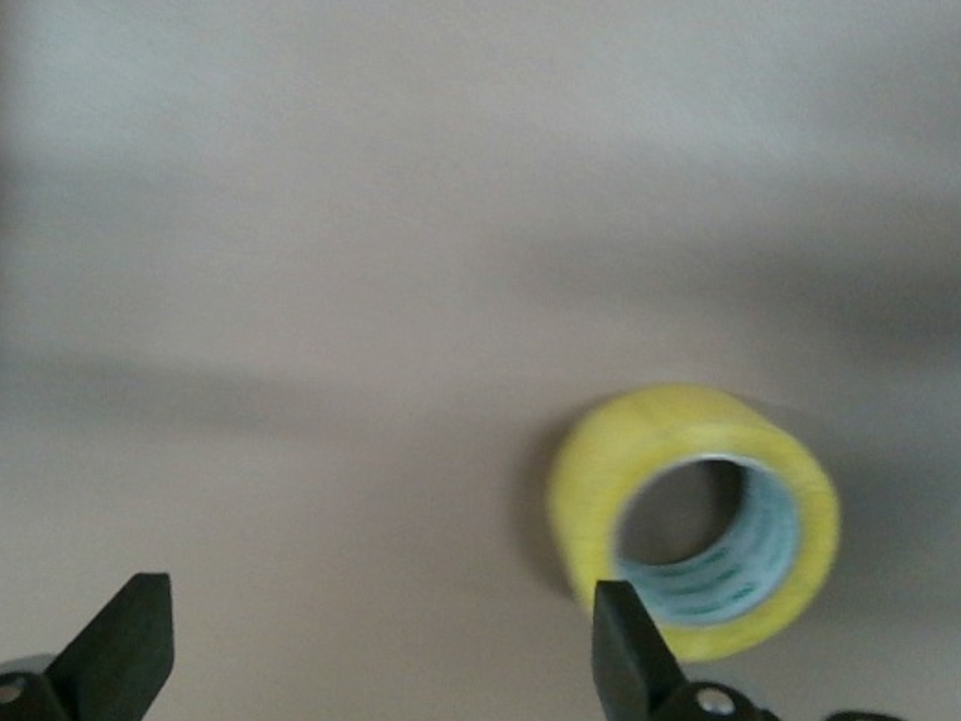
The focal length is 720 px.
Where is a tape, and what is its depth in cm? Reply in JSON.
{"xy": [716, 603], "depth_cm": 31.2}
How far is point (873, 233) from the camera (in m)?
0.309
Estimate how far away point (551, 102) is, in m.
0.294
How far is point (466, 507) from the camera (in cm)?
33.7
